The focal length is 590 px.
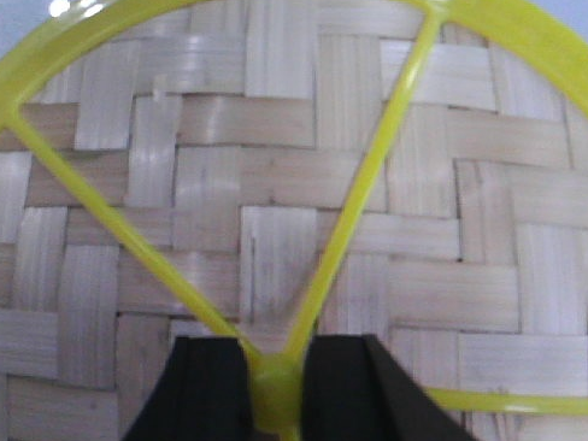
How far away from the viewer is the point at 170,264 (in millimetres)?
137

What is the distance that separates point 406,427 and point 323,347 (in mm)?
29

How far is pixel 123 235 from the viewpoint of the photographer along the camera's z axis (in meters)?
0.140

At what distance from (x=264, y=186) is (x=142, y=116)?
0.120 feet

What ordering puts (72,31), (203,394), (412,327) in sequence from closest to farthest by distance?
(203,394) < (412,327) < (72,31)

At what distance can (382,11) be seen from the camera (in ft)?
0.505

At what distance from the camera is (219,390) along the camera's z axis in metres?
0.093

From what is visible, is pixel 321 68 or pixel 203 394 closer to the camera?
pixel 203 394

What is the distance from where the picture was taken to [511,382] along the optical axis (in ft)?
0.450

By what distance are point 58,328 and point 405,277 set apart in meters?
0.083

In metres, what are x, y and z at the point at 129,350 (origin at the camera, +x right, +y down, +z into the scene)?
(-0.038, 0.030, 0.137)

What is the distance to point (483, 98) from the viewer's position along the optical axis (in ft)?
0.491

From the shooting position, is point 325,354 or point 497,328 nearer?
point 325,354

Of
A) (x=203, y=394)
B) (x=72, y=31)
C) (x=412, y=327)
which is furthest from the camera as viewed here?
(x=72, y=31)

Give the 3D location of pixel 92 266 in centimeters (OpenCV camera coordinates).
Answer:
(-4.8, 1.1, 14.1)

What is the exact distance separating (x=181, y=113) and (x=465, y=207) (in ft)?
0.238

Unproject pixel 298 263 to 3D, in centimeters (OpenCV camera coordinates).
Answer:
(0.1, 1.0, 13.5)

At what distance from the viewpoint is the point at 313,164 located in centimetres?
14.1

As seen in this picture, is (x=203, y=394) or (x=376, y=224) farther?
(x=376, y=224)

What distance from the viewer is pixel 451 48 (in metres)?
0.152

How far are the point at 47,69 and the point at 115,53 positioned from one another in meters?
0.019

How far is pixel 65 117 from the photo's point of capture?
15.0cm

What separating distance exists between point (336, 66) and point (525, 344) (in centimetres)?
7.9
